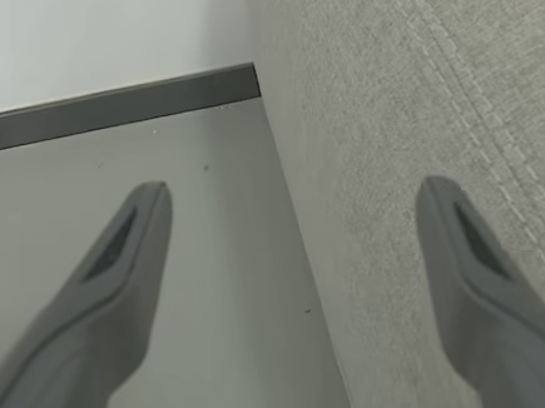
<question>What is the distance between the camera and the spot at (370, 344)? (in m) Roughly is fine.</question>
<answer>0.22 m</answer>
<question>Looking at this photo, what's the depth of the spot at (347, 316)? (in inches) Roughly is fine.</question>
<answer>10 in</answer>
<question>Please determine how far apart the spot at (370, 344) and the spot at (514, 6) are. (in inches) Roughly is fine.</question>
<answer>5 in</answer>
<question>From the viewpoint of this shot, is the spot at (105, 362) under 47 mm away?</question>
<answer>No</answer>
